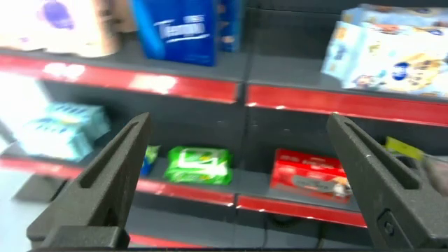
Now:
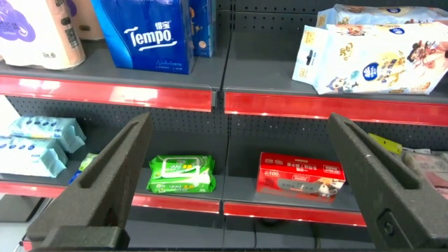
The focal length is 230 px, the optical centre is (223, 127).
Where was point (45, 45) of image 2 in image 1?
[84, 35]
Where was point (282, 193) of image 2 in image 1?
[296, 190]
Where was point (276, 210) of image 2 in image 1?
[290, 206]
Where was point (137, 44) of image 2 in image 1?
[166, 36]
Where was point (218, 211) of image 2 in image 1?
[230, 204]
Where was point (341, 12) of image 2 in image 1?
[368, 11]
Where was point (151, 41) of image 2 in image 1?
[180, 34]
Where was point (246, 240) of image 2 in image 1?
[256, 237]
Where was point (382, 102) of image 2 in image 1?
[407, 102]
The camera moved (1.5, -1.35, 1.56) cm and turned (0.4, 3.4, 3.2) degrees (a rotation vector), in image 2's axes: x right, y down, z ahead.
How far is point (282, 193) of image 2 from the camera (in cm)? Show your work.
In image 1: (296, 190)
Lens distortion: small
Corrected for the turn = (296, 190) rotated by (-0.4, -3.4, -3.2) degrees = (285, 187)
Disparity in y = 187 - 193 = -6 px, too small to triangulate
Estimated depth ≈ 69.1 cm
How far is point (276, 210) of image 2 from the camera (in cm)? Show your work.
In image 1: (290, 206)
Lens distortion: small
Corrected for the turn = (290, 206) rotated by (-0.4, -3.4, -3.2) degrees = (280, 203)
Disparity in y = 203 - 210 = -7 px, too small to triangulate
Estimated depth ≈ 66.8 cm
